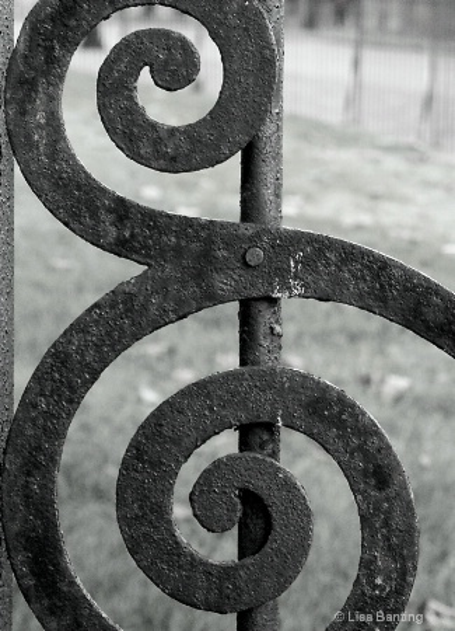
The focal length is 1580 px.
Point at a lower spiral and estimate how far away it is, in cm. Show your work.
Pixel: (269, 485)
Opposite edges: (121, 471), (415, 516)
Apparent span = sqrt((415 - 121)^2 + (516 - 471)^2) = 297 px
True span: about 15.0 cm
Depth = focal length * true span / apparent span = 1580 * 15.0 / 297 = 79.8 cm
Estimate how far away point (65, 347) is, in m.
0.797
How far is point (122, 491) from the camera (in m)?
0.800
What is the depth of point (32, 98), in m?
0.791
